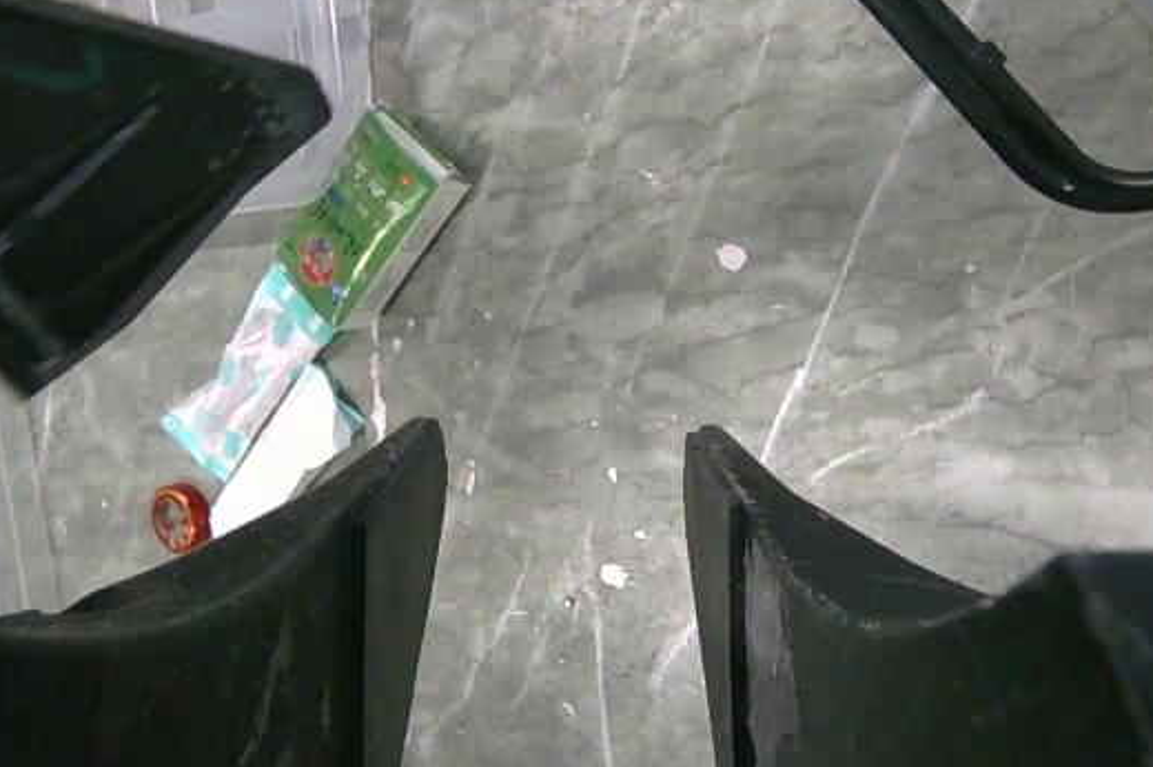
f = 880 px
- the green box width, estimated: 32 mm
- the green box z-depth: 248 mm
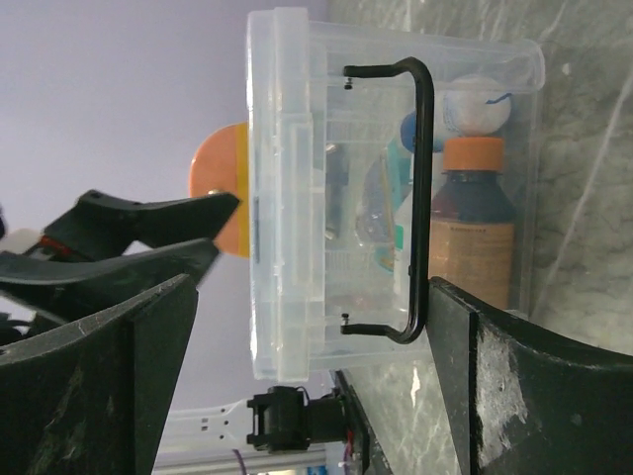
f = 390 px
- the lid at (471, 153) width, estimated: 16 mm
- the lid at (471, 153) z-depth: 189 mm
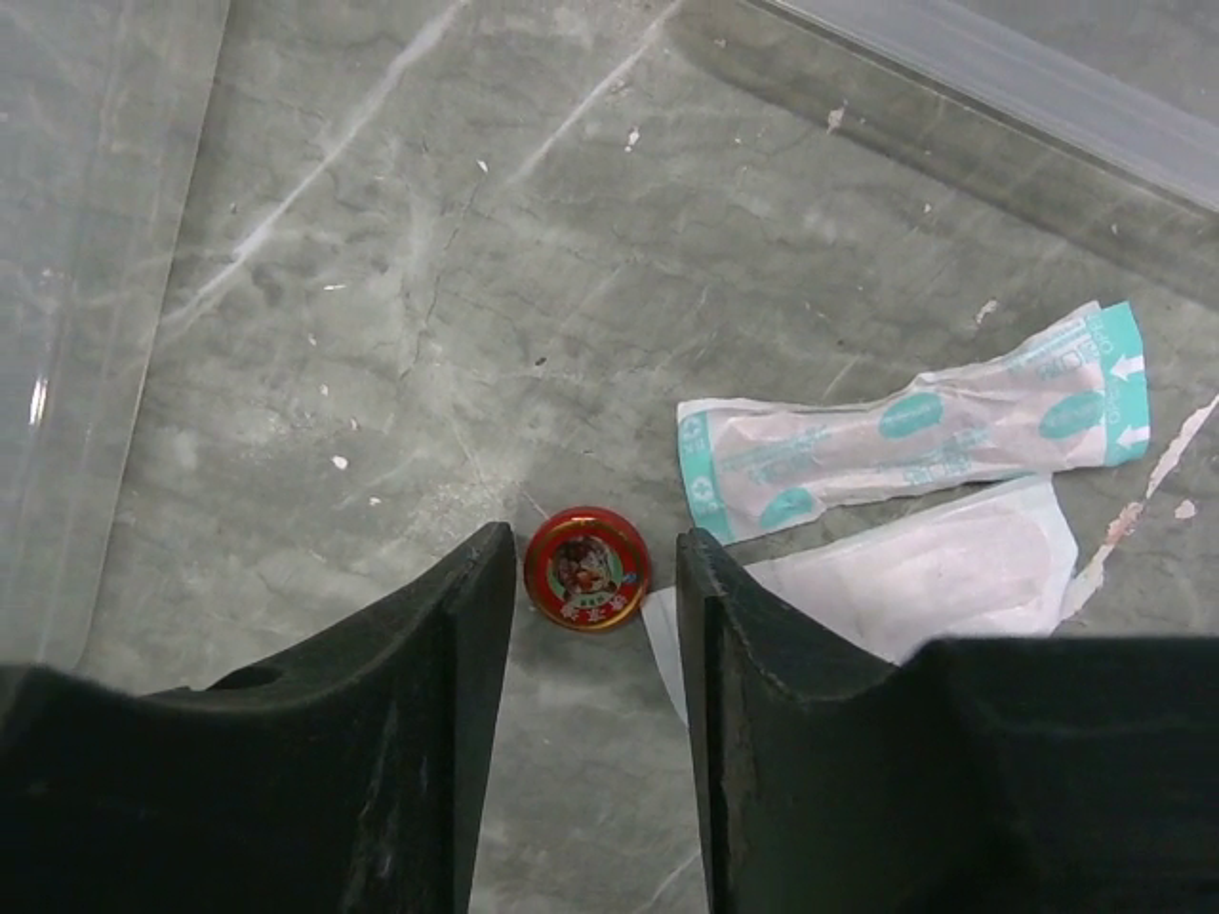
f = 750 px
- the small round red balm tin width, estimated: 26 mm
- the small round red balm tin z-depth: 155 mm
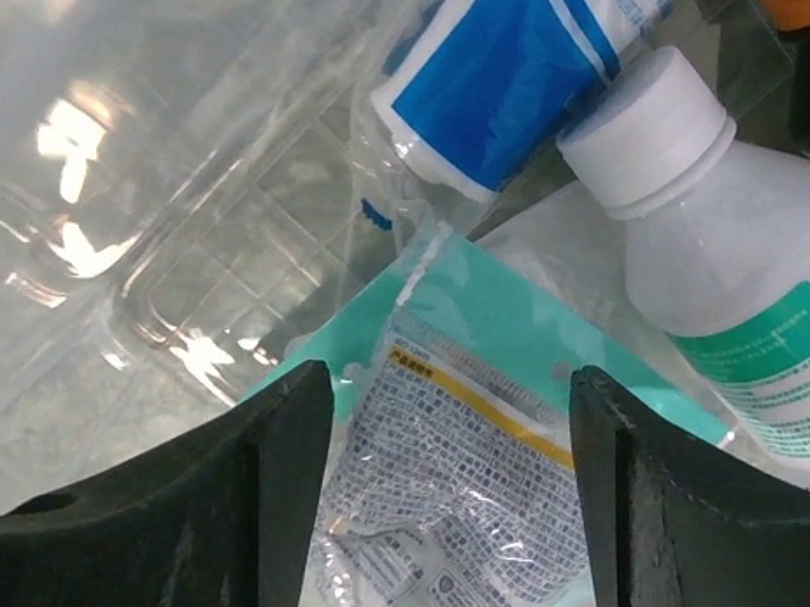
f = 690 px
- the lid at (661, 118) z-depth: 127 mm
